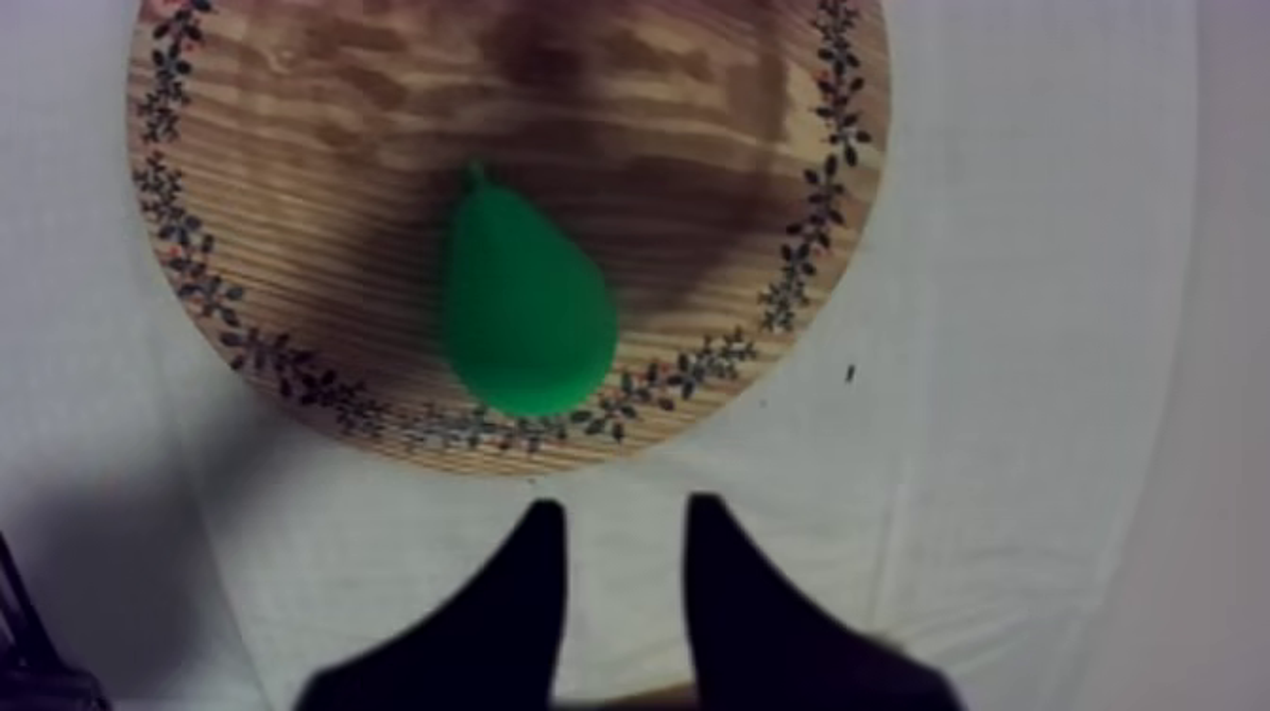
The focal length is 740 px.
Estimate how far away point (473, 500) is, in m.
0.303
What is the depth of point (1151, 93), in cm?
31.2
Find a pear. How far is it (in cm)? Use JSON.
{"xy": [526, 312], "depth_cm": 22.8}
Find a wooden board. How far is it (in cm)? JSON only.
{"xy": [624, 116], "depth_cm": 26.6}
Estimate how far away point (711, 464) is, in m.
0.322
